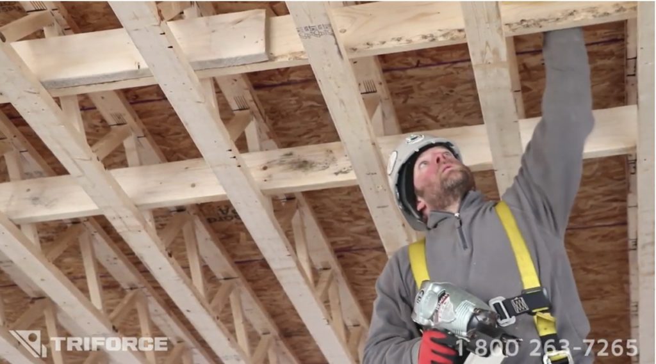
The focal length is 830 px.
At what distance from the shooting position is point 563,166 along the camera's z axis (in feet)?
8.63

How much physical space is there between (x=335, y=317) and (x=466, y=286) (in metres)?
2.17

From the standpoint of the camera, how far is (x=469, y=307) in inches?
95.4

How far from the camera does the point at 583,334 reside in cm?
267

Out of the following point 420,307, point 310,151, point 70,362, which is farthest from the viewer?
point 70,362

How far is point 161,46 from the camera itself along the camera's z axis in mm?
2803

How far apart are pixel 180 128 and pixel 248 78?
1.76 ft

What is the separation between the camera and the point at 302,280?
4105 millimetres

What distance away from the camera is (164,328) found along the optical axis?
5.32m

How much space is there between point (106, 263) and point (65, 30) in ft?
5.48

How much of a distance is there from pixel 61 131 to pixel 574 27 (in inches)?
76.2

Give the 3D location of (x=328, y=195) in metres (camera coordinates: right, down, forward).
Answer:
(0.00, 0.07, 4.43)

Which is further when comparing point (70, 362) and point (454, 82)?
point (70, 362)

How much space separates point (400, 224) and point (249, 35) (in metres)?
1.21

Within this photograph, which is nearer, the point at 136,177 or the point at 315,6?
the point at 315,6

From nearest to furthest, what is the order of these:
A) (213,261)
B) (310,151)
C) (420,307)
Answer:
(420,307) < (310,151) < (213,261)

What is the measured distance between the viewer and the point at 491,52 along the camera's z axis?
2727 mm

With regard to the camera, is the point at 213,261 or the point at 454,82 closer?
the point at 454,82

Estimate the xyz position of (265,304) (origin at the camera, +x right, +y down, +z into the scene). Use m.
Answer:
(-0.40, 0.78, 5.29)

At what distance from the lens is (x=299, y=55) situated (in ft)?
9.46

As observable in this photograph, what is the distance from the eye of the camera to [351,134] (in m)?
3.14

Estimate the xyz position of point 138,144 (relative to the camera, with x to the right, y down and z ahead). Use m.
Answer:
(-0.95, -0.19, 4.12)

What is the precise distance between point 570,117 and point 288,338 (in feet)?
11.0
